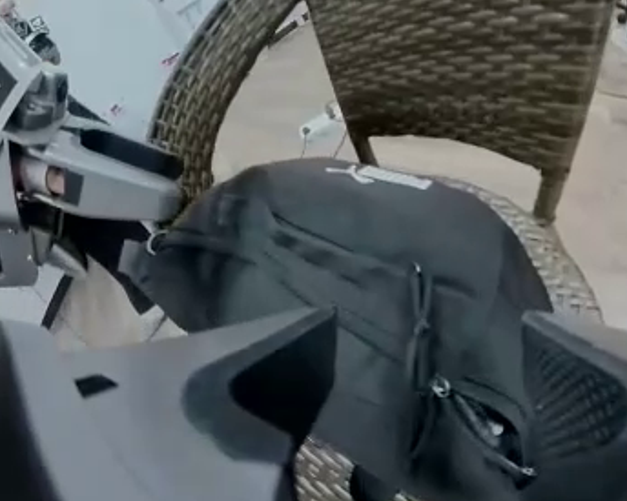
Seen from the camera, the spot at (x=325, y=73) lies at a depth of 147cm.
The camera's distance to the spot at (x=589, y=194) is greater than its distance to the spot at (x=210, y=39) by 21cm.
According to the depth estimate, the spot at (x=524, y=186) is 64cm from the camera.
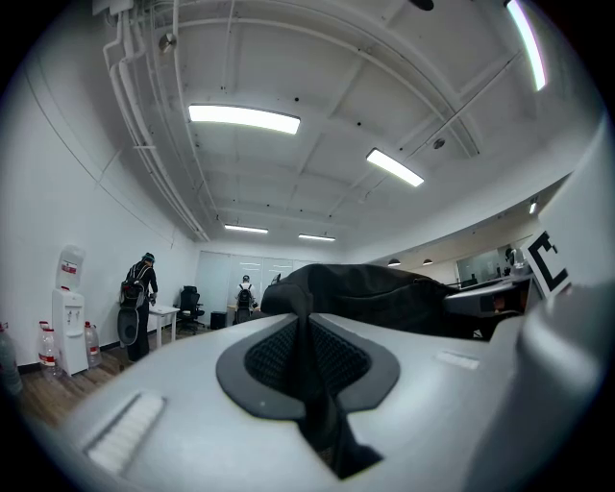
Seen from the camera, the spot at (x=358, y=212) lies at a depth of 494cm.
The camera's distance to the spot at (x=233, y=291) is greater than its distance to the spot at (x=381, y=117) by 260cm.
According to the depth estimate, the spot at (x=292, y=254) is 566cm from the camera.
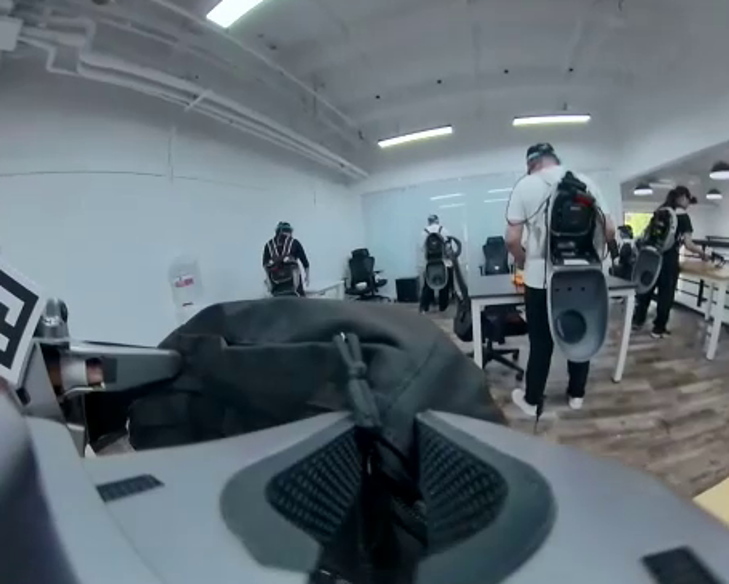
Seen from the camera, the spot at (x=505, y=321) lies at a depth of 164cm.
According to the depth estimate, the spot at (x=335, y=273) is 467cm from the camera.
